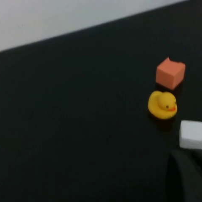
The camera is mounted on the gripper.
Operator: which of the spot at pixel (198, 82) and the white cube near (192, 133) does the camera see from farther away
Robot: spot at pixel (198, 82)
Operator: Can you measure the spot at pixel (102, 165) to the spot at pixel (165, 87)? Answer in centimetres. Number only.
Robot: 20.2
Operator: Are the camera and the spot at pixel (37, 75) separated by more than 26 cm?
Robot: Yes.
Operator: Need the farther of the spot at pixel (165, 87) and the spot at pixel (102, 165) from the camera.
Robot: spot at pixel (165, 87)
Operator: I'm trying to tell which is farther from the camera, the spot at pixel (86, 134) or the spot at pixel (136, 18).
Robot: spot at pixel (136, 18)
Operator: What's the as-the-crow-flies distance from the spot at pixel (136, 18) to the white cube near (192, 133)? Answer in centimetres. Number only.
Robot: 39.1
Operator: What's the as-the-crow-flies distance from the spot at pixel (37, 75) to the spot at pixel (86, 134)? Answer in centimetres. Number only.
Robot: 20.3
